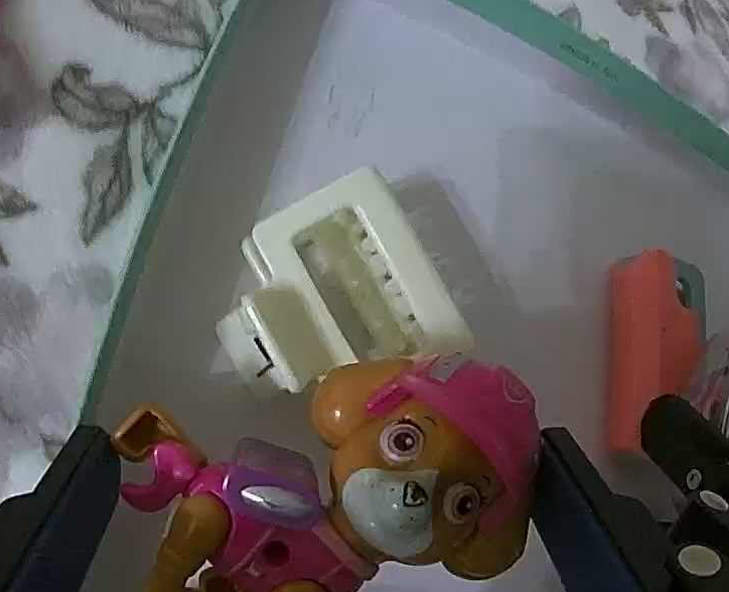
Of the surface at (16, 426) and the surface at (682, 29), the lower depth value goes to the surface at (16, 426).
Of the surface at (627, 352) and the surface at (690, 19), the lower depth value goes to the surface at (627, 352).
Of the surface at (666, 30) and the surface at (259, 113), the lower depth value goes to the surface at (259, 113).
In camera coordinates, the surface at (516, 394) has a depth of 10.0 centimetres.
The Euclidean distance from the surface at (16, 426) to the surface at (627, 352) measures 17.3 centimetres.
